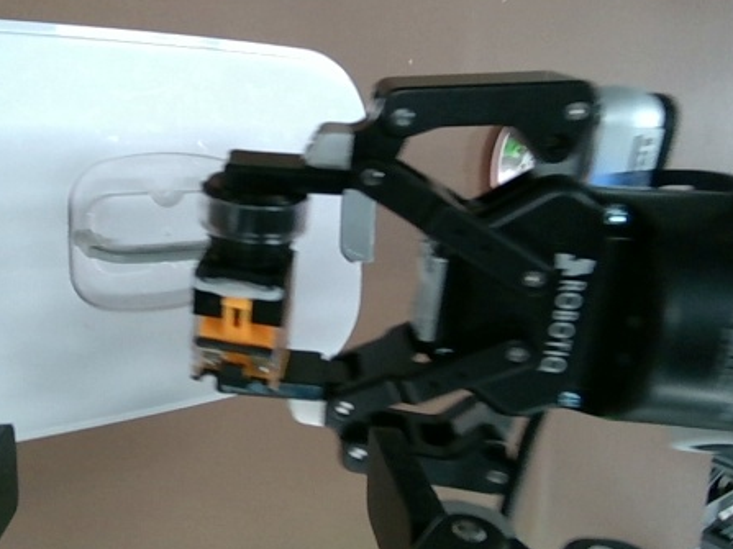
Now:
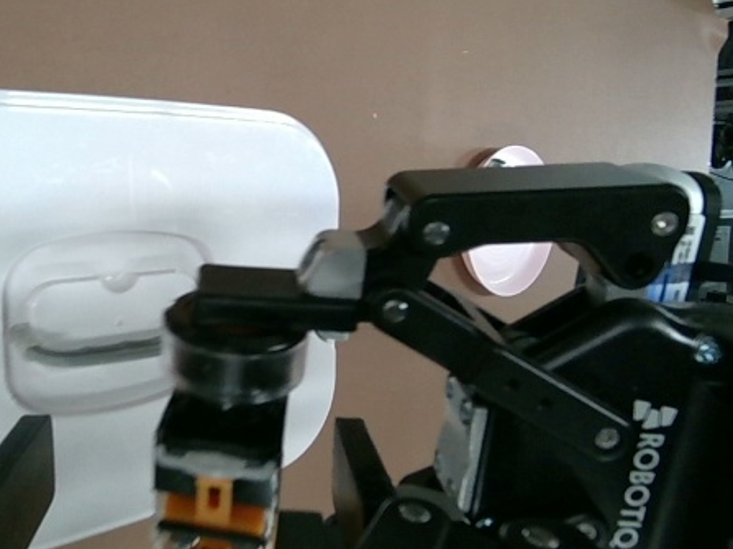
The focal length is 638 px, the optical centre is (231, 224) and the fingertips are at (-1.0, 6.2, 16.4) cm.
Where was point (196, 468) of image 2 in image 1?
[223, 290]
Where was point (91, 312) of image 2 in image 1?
[142, 222]
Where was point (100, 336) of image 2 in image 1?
[150, 244]
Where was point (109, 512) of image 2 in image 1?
[159, 395]
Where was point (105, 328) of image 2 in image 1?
[155, 237]
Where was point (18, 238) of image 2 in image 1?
[82, 155]
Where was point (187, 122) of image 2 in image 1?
[230, 57]
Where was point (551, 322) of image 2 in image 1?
[500, 194]
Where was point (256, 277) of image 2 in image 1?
[272, 157]
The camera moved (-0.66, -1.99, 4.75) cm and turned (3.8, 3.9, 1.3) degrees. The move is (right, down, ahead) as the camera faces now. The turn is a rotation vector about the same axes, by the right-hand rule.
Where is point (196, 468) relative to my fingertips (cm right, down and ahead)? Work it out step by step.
In image 1: (223, 290)
Lens distortion: small
With the camera's turn undone = (223, 290) rotated by (-3.8, -3.9, -1.3) degrees = (181, 334)
Parallax in y = 334 − 468 = -134 px
Pixels from centre = 334 − 224 = 110 px
Depth = (focal length × move down − pixels from centre × move ahead) ÷ parallax = (638 × (-1.99) − 110 × 4.75) ÷ (-134) = (-1269.62 − 522.5) ÷ (-134) = -1792.12 ÷ (-134) = 13.4 cm
Right of the camera = (x − centre x) × depth ÷ focal length = (196 − 231) × 13.4 ÷ 638 = -0.7 cm
Down from the camera = (y − centre y) × depth ÷ focal length = (468 − 224) × 13.4 ÷ 638 = 5.1 cm
From the fingertips = (right, down, depth) − fingertips = (-0.7, 5.1, 13.4) − (-1.0, 6.2, 16.4) = (0.3, -1.1, -3.0) cm
Between the fingers? maybe
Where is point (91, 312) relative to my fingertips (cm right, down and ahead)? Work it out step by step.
In image 1: (142, 222)
Lens distortion: small
With the camera's turn undone = (142, 222) rotated by (-3.8, -3.9, -1.3) degrees = (97, 267)
Parallax in y = 267 − 312 = -45 px
Pixels from centre = 267 − 224 = 43 px
Depth = (focal length × move down − pixels from centre × move ahead) ÷ parallax = (638 × (-1.99) − 43 × 4.75) ÷ (-45) = (-1269.62 − 204.25) ÷ (-45) = -1473.87 ÷ (-45) = 32.8 cm
Right of the camera = (x − centre x) × depth ÷ focal length = (91 − 231) × 32.8 ÷ 638 = -7.2 cm
Down from the camera = (y − centre y) × depth ÷ focal length = (312 − 224) × 32.8 ÷ 638 = 4.5 cm
From the fingertips = (right, down, depth) − fingertips = (-7.2, 4.5, 32.8) − (-1.0, 6.2, 16.4) = (-6.2, -1.7, 16.4) cm
Between the fingers? no
